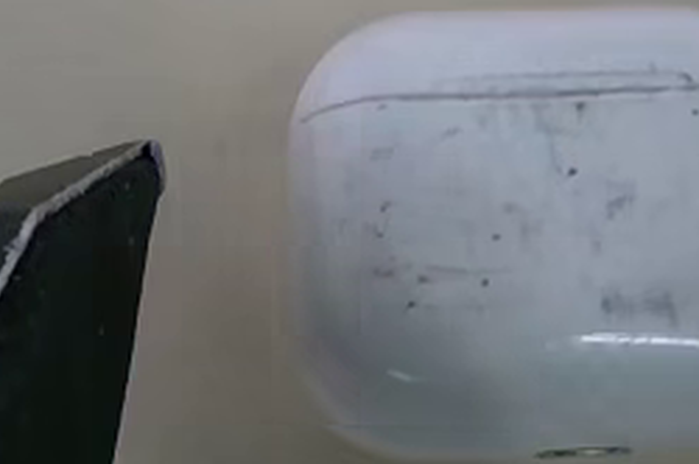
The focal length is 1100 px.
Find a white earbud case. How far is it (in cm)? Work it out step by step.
Location: (557, 230)
Edge pixels: (560, 13), (577, 454)
Size in the image = √((577 − 560)² + (454 − 13)²) = 441 px
Actual size ≈ 4.1 cm
Depth = focal length × actual size ÷ size in the image = 1100 × 4.1 ÷ 441 = 10.2 cm
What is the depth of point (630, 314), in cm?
9.4
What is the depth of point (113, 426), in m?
0.08
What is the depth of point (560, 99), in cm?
10.0
